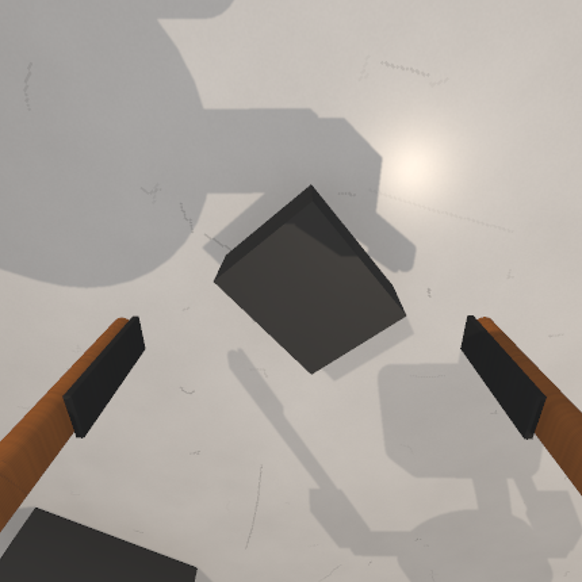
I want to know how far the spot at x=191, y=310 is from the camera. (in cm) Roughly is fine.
about 13cm

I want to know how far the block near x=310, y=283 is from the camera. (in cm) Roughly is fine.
about 11cm

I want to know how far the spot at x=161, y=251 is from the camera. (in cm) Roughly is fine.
about 12cm

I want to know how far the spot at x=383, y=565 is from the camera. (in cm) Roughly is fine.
about 22cm

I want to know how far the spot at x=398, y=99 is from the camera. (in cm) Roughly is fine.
about 10cm

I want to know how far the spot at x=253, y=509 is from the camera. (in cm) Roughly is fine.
about 19cm

